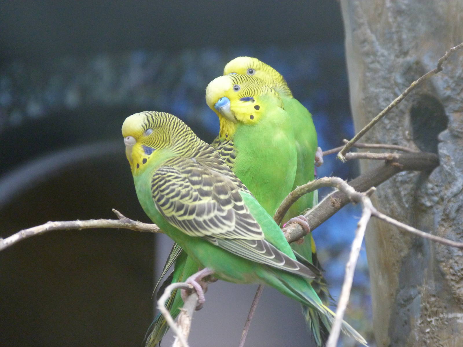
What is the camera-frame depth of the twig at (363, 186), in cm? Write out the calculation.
Edge pixels: (282, 230), (432, 153)
True size parallel to the image plane ≈ 9.8 cm
Size in the image = √((432 − 282)² + (230 − 153)²) = 169 px
Focal length ≈ 3530 px
Distance from the camera = focal length × true size ÷ size in the image = 3530 × 9.8 ÷ 169 = 204.7 cm
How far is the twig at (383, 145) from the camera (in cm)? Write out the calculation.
Edge pixels: (344, 142), (415, 151)
True size parallel to the image plane ≈ 4.2 cm
Size in the image = √((415 − 344)² + (151 − 142)²) = 72 px
Distance from the camera = focal length × true size ÷ size in the image = 3530 × 4.2 ÷ 72 = 205.9 cm
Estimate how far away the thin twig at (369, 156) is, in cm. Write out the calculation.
Edge pixels: (345, 156), (399, 156)
True size parallel to the image plane ≈ 3.2 cm
Size in the image = 399 − 345 = 54 px
Distance from the camera = focal length × true size ÷ size in the image = 3530 × 3.2 ÷ 54 = 209.2 cm
